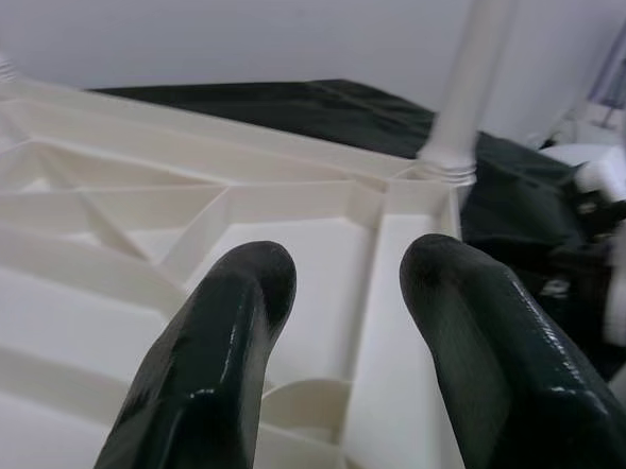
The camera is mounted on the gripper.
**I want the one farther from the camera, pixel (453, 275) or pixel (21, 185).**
pixel (21, 185)

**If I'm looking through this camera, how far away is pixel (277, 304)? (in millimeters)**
85 mm

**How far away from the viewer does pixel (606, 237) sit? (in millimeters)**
260 mm

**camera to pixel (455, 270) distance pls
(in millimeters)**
76 mm

